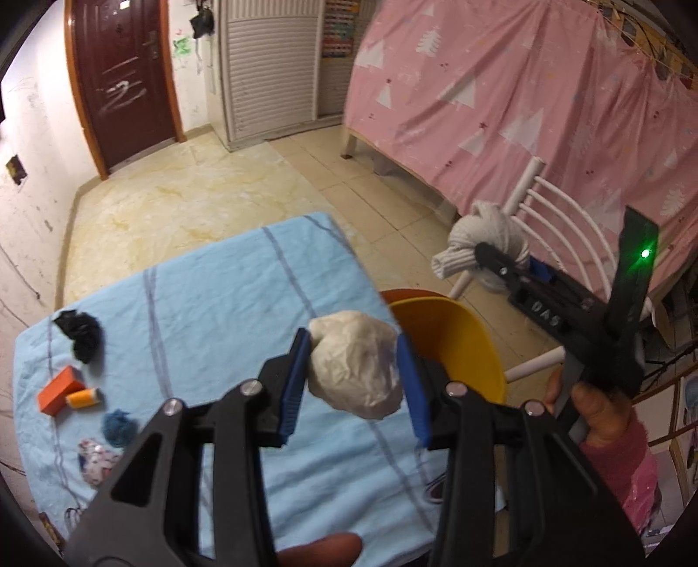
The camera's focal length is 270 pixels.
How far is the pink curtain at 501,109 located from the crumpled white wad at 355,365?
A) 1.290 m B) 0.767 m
A)
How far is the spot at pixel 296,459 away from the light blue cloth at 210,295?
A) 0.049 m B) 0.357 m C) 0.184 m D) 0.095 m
C)
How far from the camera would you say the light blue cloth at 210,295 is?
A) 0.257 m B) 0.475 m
A)
